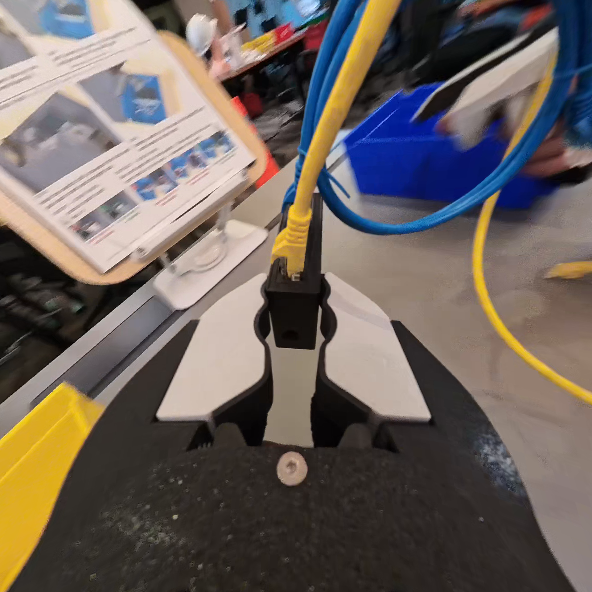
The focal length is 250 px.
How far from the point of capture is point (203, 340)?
0.277 feet

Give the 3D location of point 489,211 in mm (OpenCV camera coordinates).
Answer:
(189, -83, 243)

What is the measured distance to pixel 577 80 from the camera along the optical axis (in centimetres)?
10.1

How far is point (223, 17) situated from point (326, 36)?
6379 millimetres

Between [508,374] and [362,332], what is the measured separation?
222mm

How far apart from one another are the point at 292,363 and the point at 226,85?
9.387 ft

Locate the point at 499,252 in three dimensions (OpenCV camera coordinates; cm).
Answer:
(24.9, -5.3, 30.5)

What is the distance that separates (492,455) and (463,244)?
0.345 m

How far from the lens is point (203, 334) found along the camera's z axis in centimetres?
8.7

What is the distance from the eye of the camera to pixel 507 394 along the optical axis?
214mm

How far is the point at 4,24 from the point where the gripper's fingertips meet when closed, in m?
0.476

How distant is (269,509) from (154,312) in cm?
48.6

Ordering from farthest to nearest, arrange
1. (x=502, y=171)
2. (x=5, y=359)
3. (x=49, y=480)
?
(x=5, y=359), (x=49, y=480), (x=502, y=171)

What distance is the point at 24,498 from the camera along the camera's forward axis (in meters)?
0.245

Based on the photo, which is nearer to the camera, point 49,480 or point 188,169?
point 49,480

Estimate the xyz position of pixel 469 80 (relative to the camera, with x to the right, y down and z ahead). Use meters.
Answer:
(0.136, -0.169, 0.195)

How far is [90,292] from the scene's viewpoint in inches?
82.50

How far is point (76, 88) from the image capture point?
309 mm

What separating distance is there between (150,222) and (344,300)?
0.335 metres

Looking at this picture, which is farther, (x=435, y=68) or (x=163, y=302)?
(x=435, y=68)

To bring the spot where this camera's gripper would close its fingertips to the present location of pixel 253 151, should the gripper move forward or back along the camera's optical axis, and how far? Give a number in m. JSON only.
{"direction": "forward", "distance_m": 0.269}

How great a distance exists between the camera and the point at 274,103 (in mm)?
4354

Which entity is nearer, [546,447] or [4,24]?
[546,447]

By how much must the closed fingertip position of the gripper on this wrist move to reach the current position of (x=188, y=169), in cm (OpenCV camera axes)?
(-15.5, -17.5, 21.9)

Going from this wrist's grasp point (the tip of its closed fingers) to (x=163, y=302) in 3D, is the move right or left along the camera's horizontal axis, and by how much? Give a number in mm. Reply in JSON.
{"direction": "left", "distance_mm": 247}

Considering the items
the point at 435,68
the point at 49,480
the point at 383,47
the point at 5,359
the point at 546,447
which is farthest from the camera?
the point at 383,47

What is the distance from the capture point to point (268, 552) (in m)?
0.039
